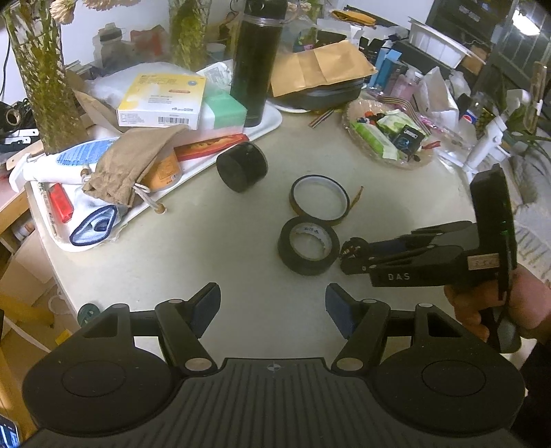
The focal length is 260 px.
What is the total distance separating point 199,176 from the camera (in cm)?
34.9

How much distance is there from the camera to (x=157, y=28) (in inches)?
20.84

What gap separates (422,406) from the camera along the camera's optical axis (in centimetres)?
4.0

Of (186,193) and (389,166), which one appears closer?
(186,193)

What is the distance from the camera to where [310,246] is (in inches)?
12.44

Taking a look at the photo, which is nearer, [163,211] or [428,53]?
[163,211]

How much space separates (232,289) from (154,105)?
0.246 m

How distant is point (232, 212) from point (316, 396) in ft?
0.950

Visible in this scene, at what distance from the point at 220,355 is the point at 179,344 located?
7.16 inches

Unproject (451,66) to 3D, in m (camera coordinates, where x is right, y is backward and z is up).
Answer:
(0.620, -0.589, 0.568)

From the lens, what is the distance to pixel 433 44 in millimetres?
548

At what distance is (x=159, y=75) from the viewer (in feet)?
1.001

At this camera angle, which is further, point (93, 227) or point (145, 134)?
point (145, 134)

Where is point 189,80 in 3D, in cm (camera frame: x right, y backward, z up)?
(-12.2, -31.6, 22.0)

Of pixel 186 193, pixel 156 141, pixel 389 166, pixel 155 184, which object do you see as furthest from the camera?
pixel 389 166

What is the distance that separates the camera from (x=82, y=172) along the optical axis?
25.0cm

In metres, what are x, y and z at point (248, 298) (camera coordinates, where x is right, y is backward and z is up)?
(-0.026, -0.265, -0.073)

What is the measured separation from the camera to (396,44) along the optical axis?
0.605 m

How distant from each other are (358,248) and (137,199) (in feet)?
0.888

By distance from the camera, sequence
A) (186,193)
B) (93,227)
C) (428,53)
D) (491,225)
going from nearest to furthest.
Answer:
1. (491,225)
2. (93,227)
3. (186,193)
4. (428,53)

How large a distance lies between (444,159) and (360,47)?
1.297 ft

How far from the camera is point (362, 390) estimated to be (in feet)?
0.161

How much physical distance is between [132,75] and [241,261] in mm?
350
